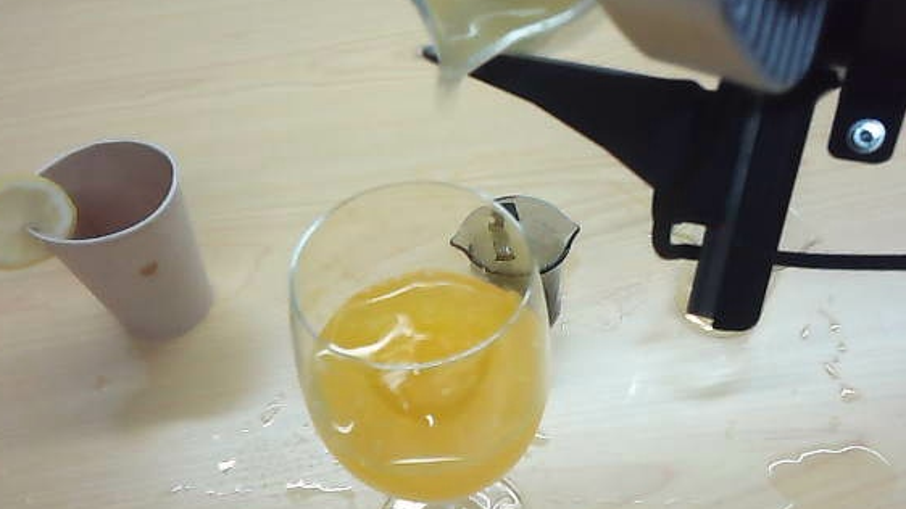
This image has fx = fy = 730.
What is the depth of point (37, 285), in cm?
44.9
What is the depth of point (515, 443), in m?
0.217
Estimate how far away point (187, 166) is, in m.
0.509
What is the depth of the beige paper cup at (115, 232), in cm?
39.1
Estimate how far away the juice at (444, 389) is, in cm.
22.1
